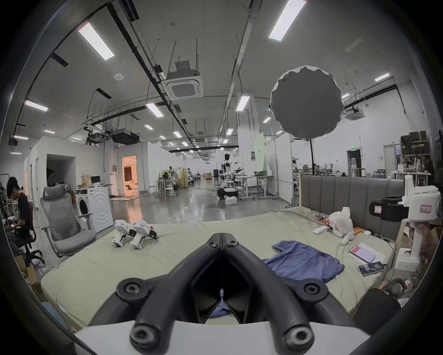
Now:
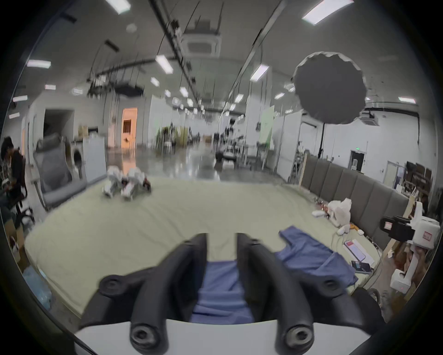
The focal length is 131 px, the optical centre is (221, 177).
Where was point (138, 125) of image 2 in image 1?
[138, 172]
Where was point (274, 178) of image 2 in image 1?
[278, 202]
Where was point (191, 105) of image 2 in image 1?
[186, 145]
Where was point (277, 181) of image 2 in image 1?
[281, 206]
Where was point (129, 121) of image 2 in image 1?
[129, 168]
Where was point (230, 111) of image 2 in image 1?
[224, 146]
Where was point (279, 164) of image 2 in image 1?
[280, 187]
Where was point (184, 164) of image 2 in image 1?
[189, 205]
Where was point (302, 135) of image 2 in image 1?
[296, 153]
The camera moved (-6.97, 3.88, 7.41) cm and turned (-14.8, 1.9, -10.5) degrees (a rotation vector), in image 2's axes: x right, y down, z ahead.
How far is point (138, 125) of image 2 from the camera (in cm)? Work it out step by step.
Same point in image 1: (138, 172)
Lens distortion: too large to triangulate
Depth ≈ 577.1 cm
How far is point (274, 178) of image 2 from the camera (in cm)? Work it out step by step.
Same point in image 1: (278, 202)
Lens distortion: small
Without the rotation = (278, 202) rotated by (14.8, -1.9, 10.5) degrees = (269, 177)
Disparity in x = 269 − 274 = -5 px, too small to triangulate
Depth ≈ 332.4 cm
